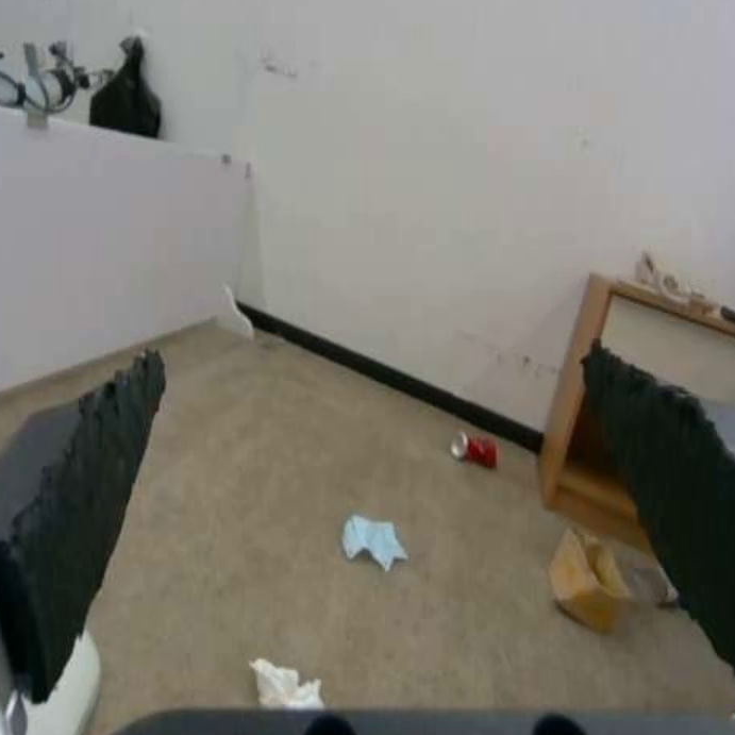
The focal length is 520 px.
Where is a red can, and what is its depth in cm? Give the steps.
Pixel: (467, 448)
Endpoints: (452, 443), (496, 455)
Size in the image = √((496 − 452)² + (455 − 443)²) = 46 px
Physical size ≈ 11.9 cm
Distance = focal length × physical size / size in the image = 520 × 11.9 / 46 = 134.5 cm
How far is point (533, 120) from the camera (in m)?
1.43
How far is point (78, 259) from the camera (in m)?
1.09
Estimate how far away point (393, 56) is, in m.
1.53
